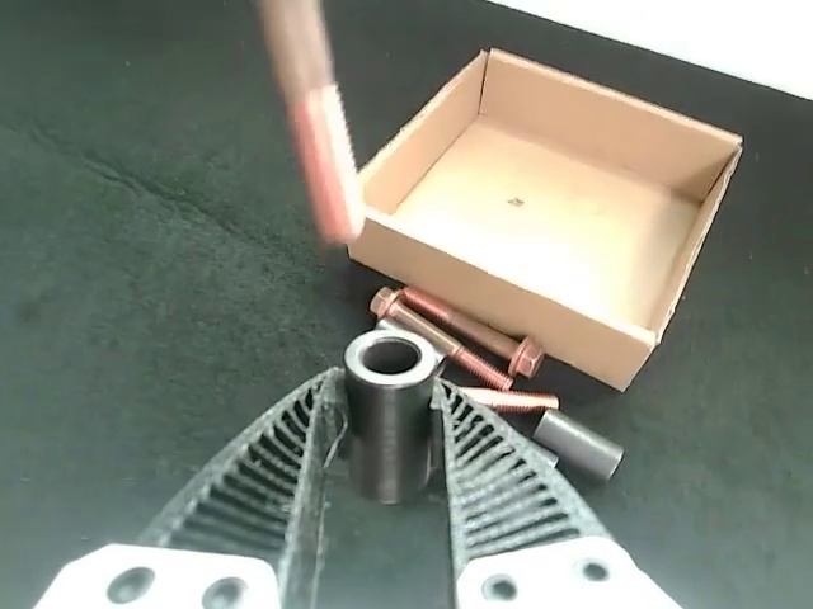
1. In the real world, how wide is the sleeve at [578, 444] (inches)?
About 0.6 inches across.
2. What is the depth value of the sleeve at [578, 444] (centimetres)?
Roughly 22.6 centimetres.
